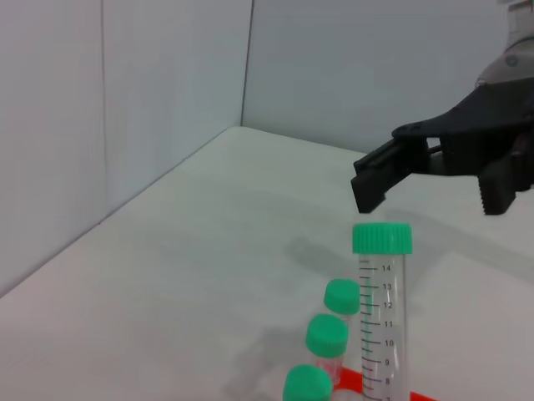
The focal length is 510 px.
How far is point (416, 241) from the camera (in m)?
0.580
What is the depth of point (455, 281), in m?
0.517
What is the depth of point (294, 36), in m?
0.754
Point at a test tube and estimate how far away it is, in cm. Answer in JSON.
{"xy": [327, 336], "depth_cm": 24.9}
